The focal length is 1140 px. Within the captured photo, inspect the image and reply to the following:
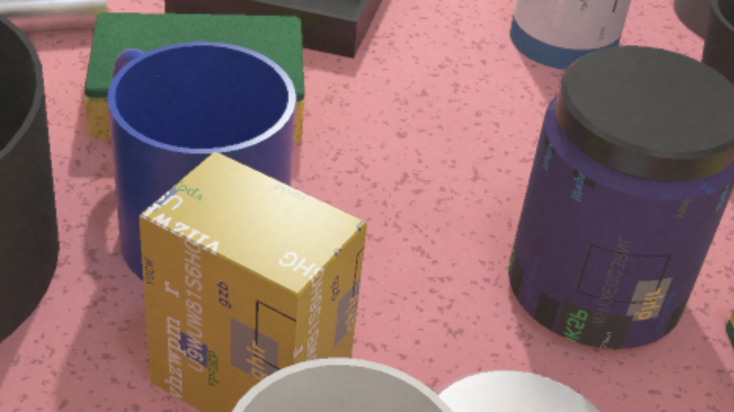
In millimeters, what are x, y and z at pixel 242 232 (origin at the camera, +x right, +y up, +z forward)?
(-45, -10, 412)

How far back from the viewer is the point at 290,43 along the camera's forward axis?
0.62 metres

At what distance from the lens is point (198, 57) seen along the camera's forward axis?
20.58 inches

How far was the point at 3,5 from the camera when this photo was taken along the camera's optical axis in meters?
0.64

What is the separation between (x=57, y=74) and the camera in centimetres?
63.6

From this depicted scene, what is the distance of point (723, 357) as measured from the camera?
520mm

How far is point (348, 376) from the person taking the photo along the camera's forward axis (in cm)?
37.7

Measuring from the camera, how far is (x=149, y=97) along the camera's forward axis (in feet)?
1.72

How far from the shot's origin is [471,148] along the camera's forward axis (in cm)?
61.8

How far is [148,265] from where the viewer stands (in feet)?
1.41
